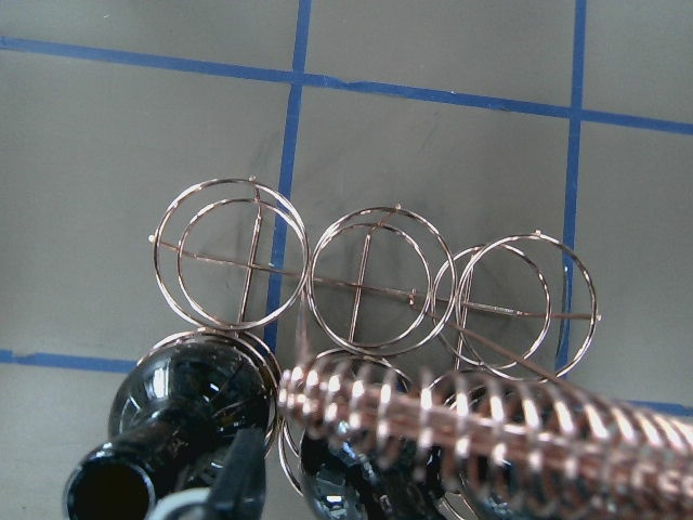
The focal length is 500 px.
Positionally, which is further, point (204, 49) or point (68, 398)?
point (204, 49)

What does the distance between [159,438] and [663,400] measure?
0.415 meters

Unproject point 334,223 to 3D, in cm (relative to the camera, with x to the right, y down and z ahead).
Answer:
(-1.5, -2.6, 39.5)

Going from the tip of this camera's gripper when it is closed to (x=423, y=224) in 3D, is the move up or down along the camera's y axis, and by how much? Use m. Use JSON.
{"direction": "up", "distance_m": 0.085}

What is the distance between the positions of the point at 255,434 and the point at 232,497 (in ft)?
0.114

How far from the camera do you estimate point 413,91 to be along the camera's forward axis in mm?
413

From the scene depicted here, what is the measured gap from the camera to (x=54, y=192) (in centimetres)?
38.4

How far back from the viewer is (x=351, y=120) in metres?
0.407

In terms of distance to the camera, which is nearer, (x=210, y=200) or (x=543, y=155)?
(x=210, y=200)

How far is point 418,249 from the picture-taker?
40.2cm

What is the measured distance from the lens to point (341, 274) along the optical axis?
15.63 inches

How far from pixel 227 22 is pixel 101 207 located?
179mm

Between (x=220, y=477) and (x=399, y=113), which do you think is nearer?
(x=220, y=477)

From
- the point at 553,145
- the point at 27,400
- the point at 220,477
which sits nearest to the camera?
the point at 220,477

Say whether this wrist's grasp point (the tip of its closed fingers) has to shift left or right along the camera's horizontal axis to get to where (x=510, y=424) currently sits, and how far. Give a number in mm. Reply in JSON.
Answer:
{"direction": "right", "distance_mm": 46}

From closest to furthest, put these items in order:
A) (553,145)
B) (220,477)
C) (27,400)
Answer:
1. (220,477)
2. (27,400)
3. (553,145)

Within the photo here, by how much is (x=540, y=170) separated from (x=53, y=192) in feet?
1.277

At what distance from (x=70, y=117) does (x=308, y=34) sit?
0.649 ft

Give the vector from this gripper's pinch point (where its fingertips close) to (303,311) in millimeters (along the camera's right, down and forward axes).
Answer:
(-49, -18, 231)

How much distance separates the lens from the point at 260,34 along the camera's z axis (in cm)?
40.5

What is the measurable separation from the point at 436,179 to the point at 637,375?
9.17 inches

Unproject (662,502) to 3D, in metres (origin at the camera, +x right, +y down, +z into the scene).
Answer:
(0.087, 0.069, 0.139)

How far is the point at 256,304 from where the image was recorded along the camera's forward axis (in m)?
0.392

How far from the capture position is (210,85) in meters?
0.399

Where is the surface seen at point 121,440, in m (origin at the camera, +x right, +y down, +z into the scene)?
(-0.068, 0.054, 0.146)

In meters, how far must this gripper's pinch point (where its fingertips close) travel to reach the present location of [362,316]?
0.238

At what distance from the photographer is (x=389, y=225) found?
1.313 feet
